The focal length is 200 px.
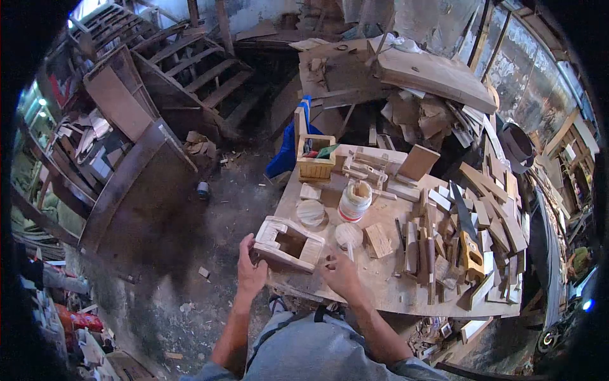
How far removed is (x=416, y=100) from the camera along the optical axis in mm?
765

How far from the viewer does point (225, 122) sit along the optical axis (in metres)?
1.753

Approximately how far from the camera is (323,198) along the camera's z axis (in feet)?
2.029

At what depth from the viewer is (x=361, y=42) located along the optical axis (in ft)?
4.475

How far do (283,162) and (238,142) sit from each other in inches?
50.17

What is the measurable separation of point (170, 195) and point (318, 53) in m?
1.710

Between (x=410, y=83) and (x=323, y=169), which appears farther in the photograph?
(x=410, y=83)

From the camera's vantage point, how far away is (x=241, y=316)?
0.362m

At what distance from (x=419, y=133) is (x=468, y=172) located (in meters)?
0.328

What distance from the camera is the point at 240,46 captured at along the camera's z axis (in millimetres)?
1827

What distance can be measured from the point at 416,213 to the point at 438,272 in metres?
0.225

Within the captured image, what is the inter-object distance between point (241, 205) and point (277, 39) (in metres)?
2.057

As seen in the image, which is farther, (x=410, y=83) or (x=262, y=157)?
(x=262, y=157)

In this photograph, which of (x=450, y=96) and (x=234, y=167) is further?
(x=234, y=167)

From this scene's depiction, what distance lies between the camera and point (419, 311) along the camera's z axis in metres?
0.439

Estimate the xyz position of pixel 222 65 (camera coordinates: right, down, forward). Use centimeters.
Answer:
(-107.9, -163.0, 184.9)

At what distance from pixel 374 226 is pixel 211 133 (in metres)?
1.719

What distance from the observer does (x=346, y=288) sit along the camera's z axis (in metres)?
0.387

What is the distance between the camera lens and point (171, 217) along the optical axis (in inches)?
53.47

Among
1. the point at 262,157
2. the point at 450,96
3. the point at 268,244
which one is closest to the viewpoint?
the point at 268,244

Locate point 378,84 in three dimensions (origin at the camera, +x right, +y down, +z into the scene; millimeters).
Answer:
(345, -554, 806)

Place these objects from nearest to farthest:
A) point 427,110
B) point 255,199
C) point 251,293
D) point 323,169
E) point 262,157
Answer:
point 251,293
point 323,169
point 427,110
point 255,199
point 262,157

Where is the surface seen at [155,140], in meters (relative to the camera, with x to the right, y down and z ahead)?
(-1.219, -0.449, 1.147)
